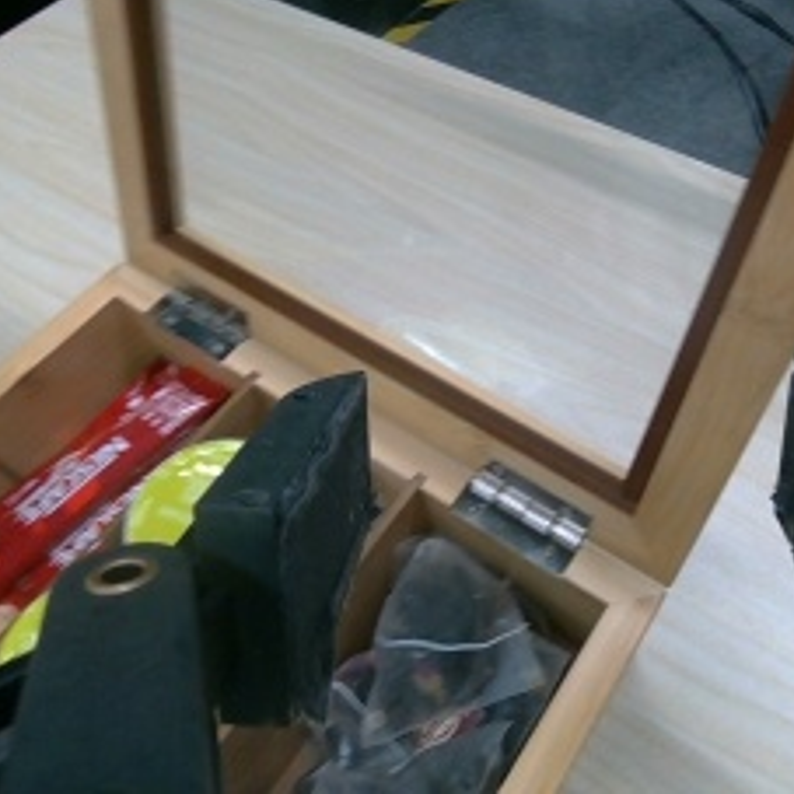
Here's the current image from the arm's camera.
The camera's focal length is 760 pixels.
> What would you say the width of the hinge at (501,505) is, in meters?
0.019 meters
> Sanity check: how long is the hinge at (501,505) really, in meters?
0.038 meters
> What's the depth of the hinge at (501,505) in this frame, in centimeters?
22.9 centimeters
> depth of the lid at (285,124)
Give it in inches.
9.4 inches
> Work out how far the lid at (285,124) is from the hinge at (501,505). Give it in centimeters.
13.7 centimeters
